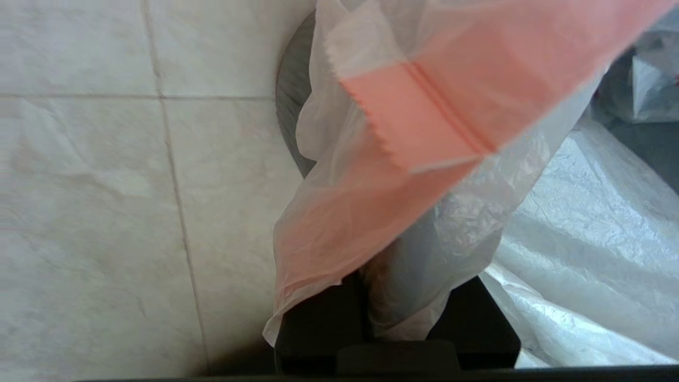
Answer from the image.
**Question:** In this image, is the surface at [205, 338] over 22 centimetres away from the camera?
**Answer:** yep

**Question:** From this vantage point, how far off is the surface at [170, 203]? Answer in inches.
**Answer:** 15.0 inches

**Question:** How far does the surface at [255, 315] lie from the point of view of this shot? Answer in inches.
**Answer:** 20.4 inches

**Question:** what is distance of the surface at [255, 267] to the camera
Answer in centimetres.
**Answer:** 47.7 centimetres

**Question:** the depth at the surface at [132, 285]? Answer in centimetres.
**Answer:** 43.1 centimetres

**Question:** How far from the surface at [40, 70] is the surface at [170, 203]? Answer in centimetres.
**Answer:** 15.9 centimetres

